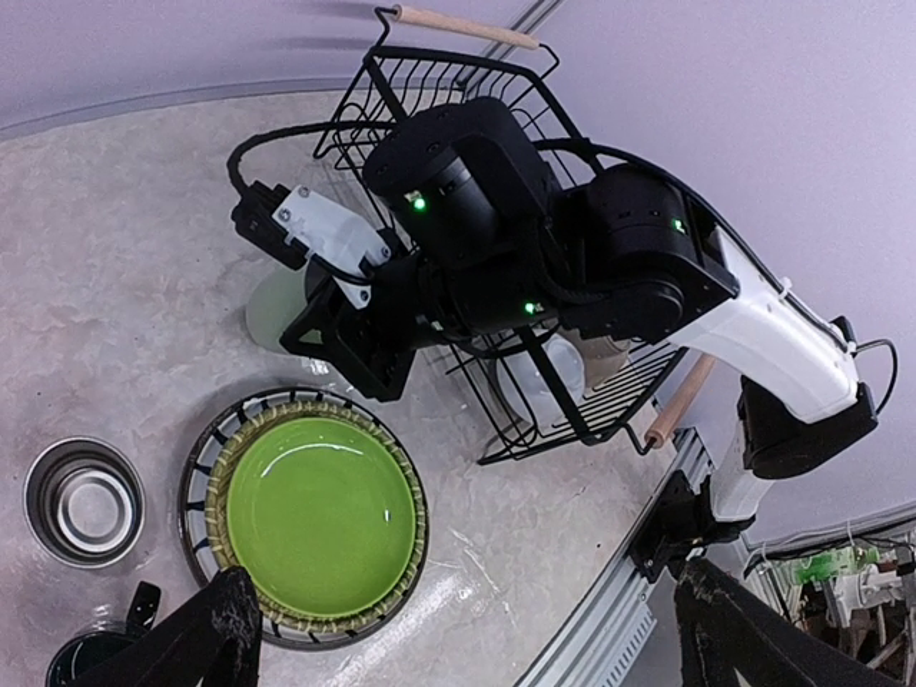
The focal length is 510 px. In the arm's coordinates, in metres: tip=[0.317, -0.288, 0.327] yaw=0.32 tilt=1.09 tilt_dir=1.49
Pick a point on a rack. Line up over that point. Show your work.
Rack: at (382, 85)
Going straight down, the gripper lands at: (214, 583)
Gap right in the image ≈ 0.032 m
Gap up in the image ≈ 0.405 m
Image right, in the arm's axes = (cos(yaw), sin(yaw)) = (cos(0.32), sin(0.32)) = (0.949, 0.315)
Image up, in the arm's axes = (-sin(yaw), cos(yaw)) = (-0.315, 0.949)
Move = gap right · image right + gap up · image up = 0.032 · (0.949, 0.315) + 0.405 · (-0.315, 0.949) = (-0.097, 0.394) m
Goal = tip + move = (0.317, -0.288) + (-0.097, 0.394) = (0.220, 0.106) m
Length of the move = √((-0.097)² + 0.394²) = 0.406 m
Lined up already (within 0.02 m)? 0.406 ≥ 0.02, so no
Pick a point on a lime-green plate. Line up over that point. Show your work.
Lime-green plate: at (319, 504)
Going straight down, the gripper lands at: (214, 583)
Gap right in the image ≈ 0.069 m
Gap up in the image ≈ 0.069 m
Image right, in the arm's axes = (cos(yaw), sin(yaw)) = (cos(0.32), sin(0.32)) = (0.949, 0.315)
Image up, in the arm's axes = (-sin(yaw), cos(yaw)) = (-0.315, 0.949)
Move = gap right · image right + gap up · image up = 0.069 · (0.949, 0.315) + 0.069 · (-0.315, 0.949) = (0.044, 0.087) m
Goal = tip + move = (0.317, -0.288) + (0.044, 0.087) = (0.361, -0.201) m
Length of the move = √(0.044² + 0.087²) = 0.097 m
Lined up already (within 0.02 m)? 0.097 ≥ 0.02, so no
